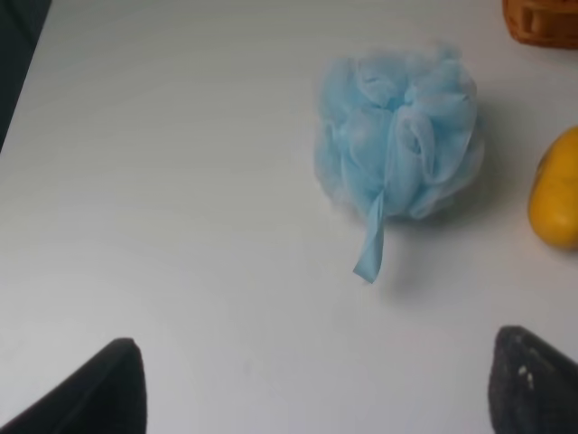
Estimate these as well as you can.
Give the depth of the spot at pixel (509,100) relative to the camera.
52.2 cm

Give the depth of the spot at pixel (103,200) relative to the camera.
48.2 cm

Give the depth of the spot at pixel (381,242) relative to the camera.
40.1 cm

Give the depth of the spot at pixel (194,109) relative to the camera.
52.2 cm

Give the depth of the spot at pixel (270,408) relative to the camera.
41.1 cm

